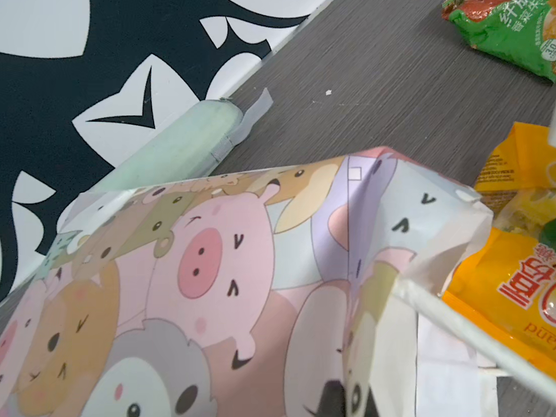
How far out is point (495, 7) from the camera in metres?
0.302

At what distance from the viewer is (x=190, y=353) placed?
0.143m

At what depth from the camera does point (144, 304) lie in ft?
0.555

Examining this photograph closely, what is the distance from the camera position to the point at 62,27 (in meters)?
0.353

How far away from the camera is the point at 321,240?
0.126 metres

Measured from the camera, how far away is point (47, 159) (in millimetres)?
402

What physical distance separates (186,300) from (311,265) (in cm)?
6.0

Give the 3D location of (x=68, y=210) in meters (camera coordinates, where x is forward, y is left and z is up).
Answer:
(0.438, 0.229, -0.001)

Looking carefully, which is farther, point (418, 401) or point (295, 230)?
point (418, 401)

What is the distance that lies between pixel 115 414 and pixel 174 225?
3.09 inches

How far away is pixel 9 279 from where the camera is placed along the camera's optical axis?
1.450 feet

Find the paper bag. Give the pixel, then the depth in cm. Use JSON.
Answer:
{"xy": [160, 286], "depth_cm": 16.7}

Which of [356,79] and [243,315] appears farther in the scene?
[356,79]

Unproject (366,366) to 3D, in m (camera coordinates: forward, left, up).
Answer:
(0.080, -0.022, -0.036)

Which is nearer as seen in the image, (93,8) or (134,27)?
(93,8)

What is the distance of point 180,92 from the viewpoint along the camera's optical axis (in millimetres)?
441

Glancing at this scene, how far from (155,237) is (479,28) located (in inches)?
13.66

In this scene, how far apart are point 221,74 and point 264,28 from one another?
0.082 metres
